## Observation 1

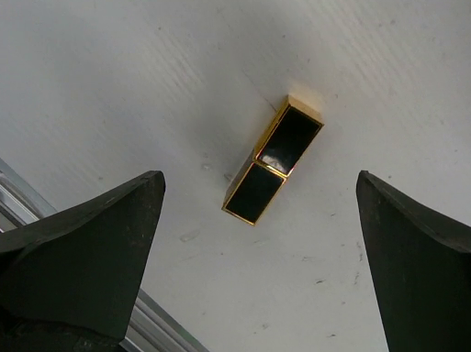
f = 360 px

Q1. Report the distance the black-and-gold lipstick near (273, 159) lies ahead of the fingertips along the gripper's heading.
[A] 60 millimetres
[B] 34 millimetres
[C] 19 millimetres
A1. B

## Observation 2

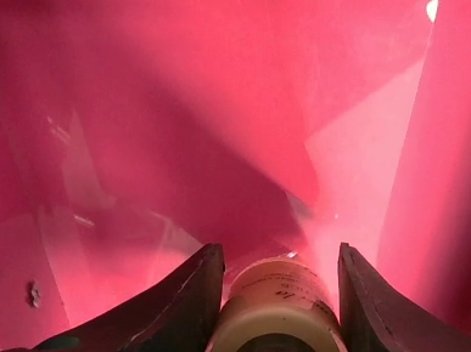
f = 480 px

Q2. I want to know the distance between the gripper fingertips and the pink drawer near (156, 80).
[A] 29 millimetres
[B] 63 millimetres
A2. B

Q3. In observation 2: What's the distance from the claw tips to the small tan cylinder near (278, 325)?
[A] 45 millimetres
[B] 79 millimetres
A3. A

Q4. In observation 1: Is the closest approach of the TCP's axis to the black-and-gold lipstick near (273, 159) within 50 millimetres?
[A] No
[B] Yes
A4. B

